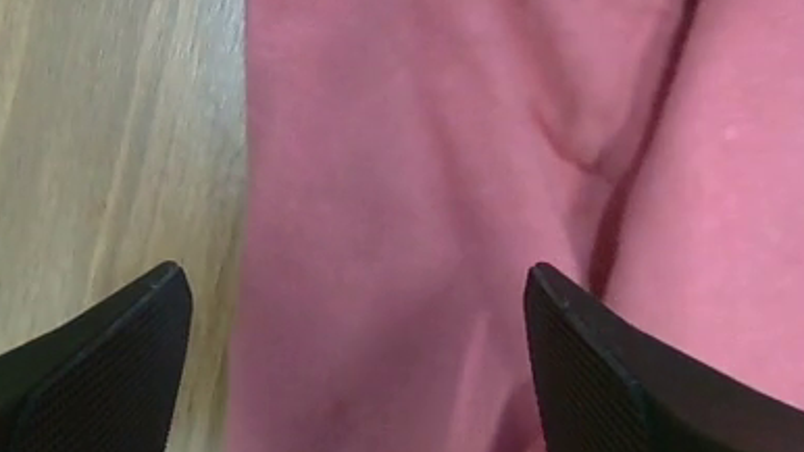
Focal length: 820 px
The approach depth from the fingertips to the cloth at 669,19 is about 5.5 cm.
I need to move sideways to line up with the cloth at 669,19, and the move is 6.6 cm to the right.
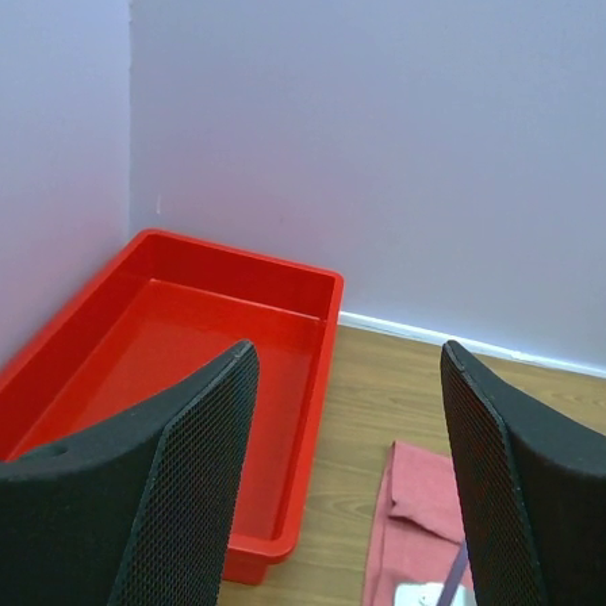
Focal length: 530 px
The approach depth from the fingertips to the cloth at 417,532 is about 7.0 cm.
I need to move sideways to line up with the cloth at 417,532, and the move is 5.5 cm to the right.
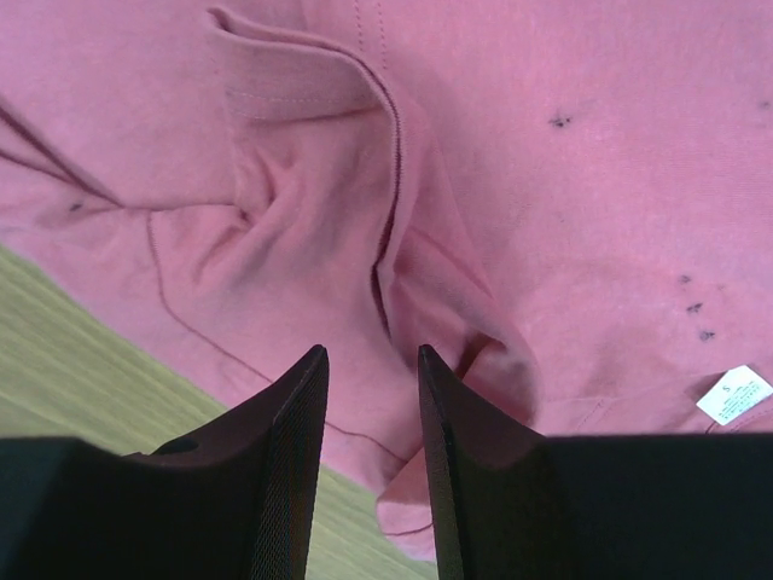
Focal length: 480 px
The approach depth from the fingertips to the small white neck tag is about 1.5 cm.
I need to move sideways to line up with the small white neck tag, and the move is 15.6 cm to the right.
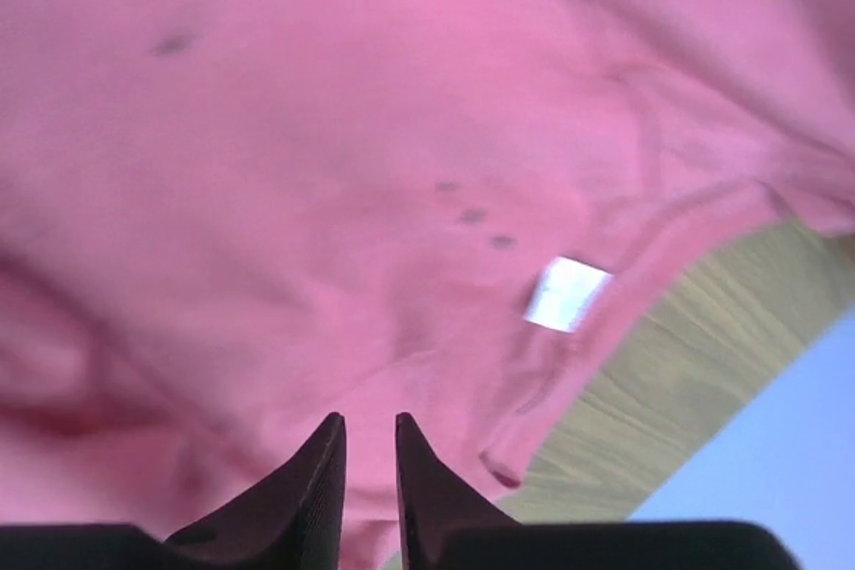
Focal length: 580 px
The approach depth from the fingertips to the cloth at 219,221 is about 4.2 cm.
I need to move sideways to line up with the small white neck tag, and the move is 7.1 cm to the right.
